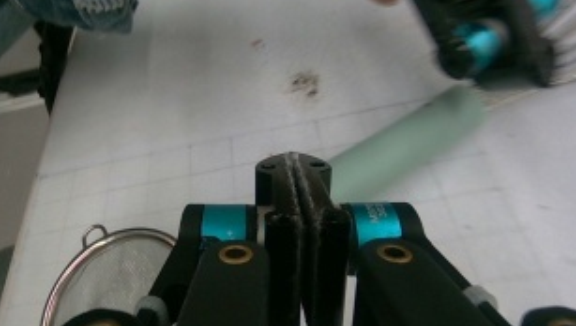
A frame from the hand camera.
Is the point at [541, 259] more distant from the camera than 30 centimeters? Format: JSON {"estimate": false}
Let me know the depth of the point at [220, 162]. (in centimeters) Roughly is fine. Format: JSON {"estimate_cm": 22}
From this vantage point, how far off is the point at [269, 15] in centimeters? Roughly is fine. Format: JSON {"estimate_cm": 29}
